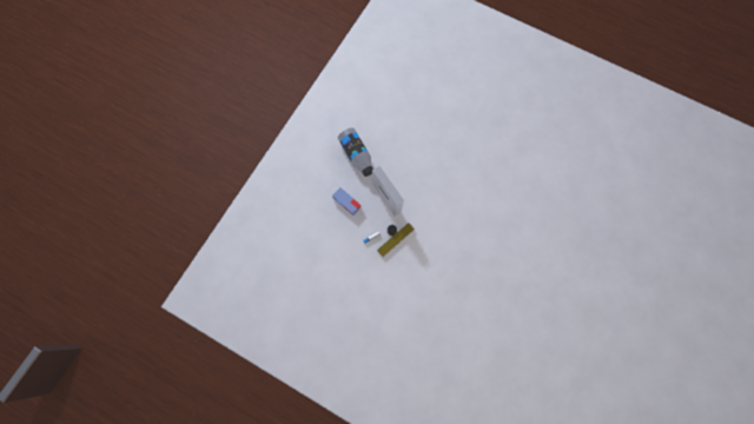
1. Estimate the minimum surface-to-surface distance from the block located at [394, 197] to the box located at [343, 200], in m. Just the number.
0.06
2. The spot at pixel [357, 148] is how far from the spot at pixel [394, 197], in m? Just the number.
0.17
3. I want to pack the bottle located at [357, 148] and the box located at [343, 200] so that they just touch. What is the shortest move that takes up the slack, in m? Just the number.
0.06
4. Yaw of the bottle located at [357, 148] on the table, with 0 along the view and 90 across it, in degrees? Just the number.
32
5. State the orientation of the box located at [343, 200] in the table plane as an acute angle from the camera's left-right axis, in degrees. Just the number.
42
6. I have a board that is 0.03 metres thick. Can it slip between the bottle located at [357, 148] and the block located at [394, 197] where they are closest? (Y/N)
N.
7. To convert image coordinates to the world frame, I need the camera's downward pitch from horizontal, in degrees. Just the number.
74
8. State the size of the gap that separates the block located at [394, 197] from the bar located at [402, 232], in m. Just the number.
0.03
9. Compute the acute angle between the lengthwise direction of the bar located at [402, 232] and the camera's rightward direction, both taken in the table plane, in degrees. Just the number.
41
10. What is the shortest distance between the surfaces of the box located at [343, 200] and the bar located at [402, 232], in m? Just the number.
0.10
